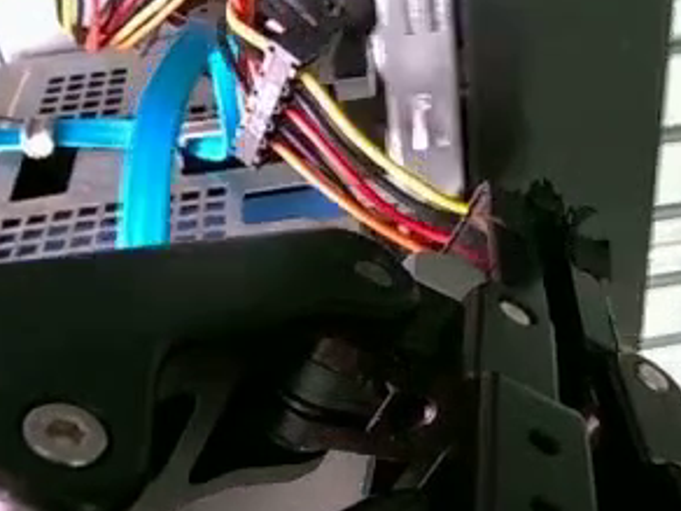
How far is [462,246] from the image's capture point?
150 mm

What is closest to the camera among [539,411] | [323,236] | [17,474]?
[17,474]

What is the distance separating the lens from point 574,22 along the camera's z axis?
6.12 inches

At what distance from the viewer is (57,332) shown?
3.28 inches

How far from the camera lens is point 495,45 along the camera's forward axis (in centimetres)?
15.8

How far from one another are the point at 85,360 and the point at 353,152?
8.2 cm

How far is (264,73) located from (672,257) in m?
0.313

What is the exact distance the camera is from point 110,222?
0.249 meters

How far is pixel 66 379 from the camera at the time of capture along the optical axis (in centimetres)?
7.9

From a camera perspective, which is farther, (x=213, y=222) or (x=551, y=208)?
(x=213, y=222)

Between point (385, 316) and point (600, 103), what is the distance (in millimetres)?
78

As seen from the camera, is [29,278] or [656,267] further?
[656,267]

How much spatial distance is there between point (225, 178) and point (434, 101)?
10.2 cm

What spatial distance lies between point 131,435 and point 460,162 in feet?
0.362

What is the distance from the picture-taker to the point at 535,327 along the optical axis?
12.2 centimetres

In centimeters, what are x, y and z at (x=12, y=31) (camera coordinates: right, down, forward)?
(-10.6, -7.3, 32.6)

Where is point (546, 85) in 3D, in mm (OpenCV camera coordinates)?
(37, -30, 163)

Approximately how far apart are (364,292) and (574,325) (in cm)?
4.3

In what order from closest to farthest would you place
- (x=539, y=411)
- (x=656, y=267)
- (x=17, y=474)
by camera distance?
(x=17, y=474) < (x=539, y=411) < (x=656, y=267)

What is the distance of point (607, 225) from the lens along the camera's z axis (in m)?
0.182

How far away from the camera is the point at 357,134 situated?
0.155 m

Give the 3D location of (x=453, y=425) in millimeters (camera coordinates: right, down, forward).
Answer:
(12, 18, 96)
